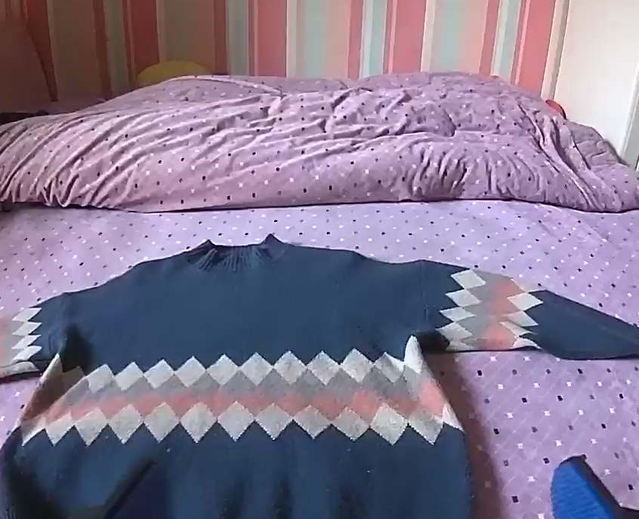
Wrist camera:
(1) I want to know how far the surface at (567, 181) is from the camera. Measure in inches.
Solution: I'd estimate 39 inches.
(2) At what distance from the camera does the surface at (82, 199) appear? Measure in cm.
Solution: It's about 98 centimetres away.
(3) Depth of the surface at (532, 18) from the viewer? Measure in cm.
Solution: The camera is 157 centimetres from the surface at (532, 18).
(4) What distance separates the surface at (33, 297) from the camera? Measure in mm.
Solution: About 752 millimetres from the camera.
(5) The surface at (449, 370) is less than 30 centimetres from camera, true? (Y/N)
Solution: N.
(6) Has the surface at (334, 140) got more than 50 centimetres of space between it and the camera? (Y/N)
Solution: Y.
